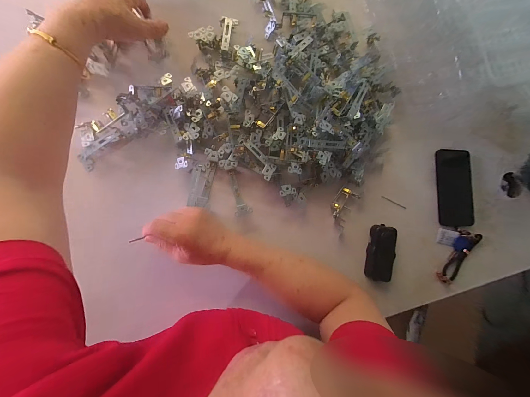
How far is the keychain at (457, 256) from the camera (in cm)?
47.5
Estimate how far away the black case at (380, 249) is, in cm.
44.6
